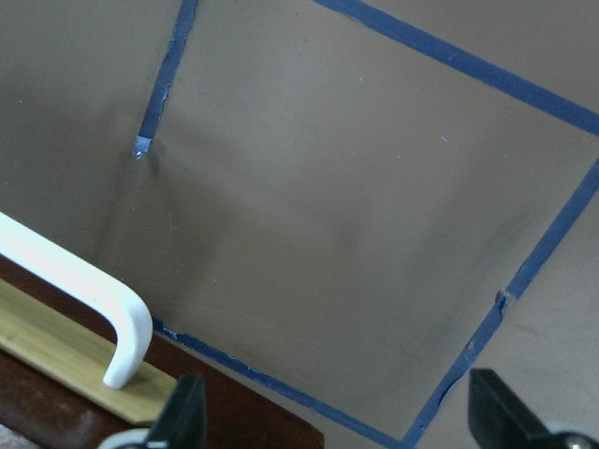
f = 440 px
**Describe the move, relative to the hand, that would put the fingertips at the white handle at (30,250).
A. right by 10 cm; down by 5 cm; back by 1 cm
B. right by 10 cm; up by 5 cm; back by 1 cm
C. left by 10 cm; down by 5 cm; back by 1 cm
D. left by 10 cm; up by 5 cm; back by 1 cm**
D. left by 10 cm; up by 5 cm; back by 1 cm

